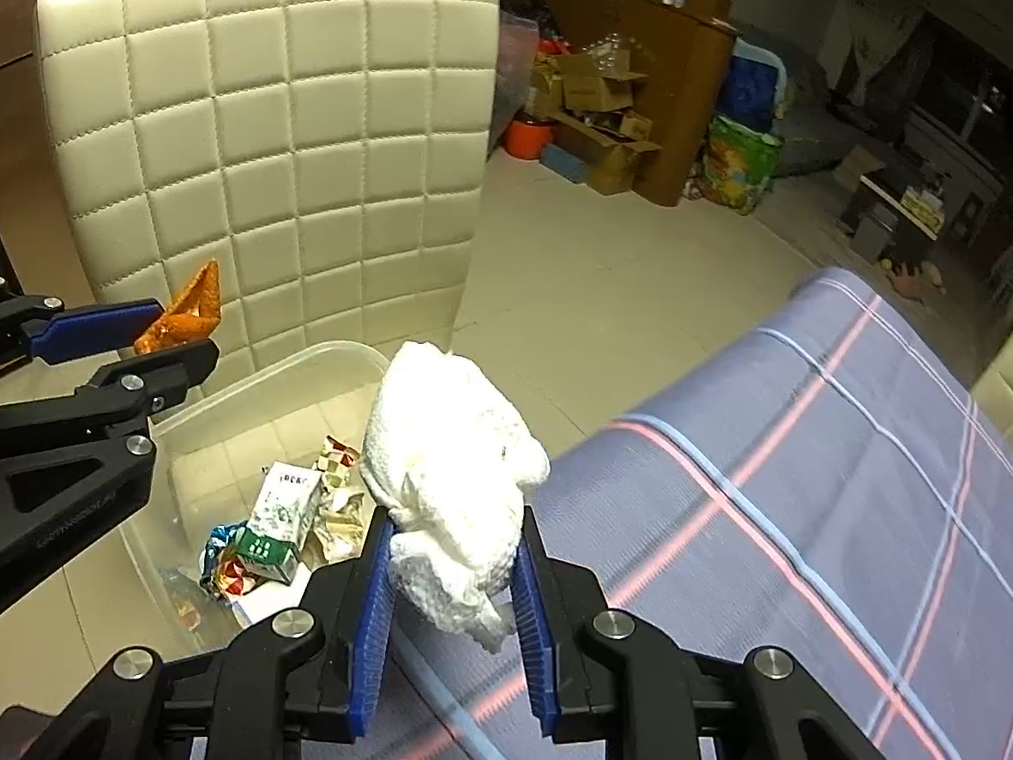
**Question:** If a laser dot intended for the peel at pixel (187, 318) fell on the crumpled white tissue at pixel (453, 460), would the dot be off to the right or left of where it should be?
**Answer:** Right

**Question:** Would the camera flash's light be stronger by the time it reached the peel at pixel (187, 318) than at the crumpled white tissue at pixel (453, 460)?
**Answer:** No

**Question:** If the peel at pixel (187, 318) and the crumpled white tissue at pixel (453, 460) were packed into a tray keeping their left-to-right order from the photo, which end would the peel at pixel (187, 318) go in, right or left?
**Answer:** Left

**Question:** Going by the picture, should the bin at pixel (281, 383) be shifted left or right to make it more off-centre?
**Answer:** Left

